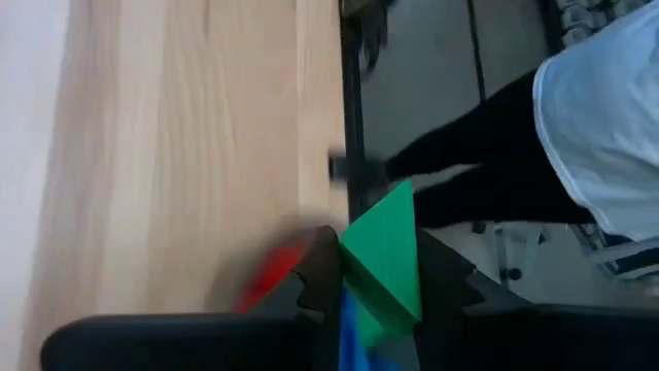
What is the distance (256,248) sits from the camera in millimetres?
219

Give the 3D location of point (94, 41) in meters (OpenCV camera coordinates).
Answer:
(-0.132, -0.081, 0.183)

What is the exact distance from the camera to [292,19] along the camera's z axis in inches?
10.51

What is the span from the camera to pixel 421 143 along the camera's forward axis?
41.61 inches

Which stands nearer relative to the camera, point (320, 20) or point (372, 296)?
point (372, 296)

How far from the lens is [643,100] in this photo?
505 millimetres

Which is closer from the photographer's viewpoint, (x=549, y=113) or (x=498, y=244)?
(x=549, y=113)

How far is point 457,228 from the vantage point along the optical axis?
1.513 meters

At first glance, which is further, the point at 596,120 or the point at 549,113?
the point at 549,113

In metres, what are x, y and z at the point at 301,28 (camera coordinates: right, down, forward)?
(-0.025, -0.131, 0.271)

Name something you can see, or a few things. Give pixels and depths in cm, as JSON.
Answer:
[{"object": "green wedge block", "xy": [386, 253], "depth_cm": 8.5}]

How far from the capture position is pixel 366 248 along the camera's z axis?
86mm

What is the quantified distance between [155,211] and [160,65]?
89 millimetres

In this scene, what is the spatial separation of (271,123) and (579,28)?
10.119 ft

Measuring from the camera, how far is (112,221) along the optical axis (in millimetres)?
175

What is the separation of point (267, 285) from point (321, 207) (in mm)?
88

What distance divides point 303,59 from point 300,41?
15 mm

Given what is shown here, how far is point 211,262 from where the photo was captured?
0.660 ft
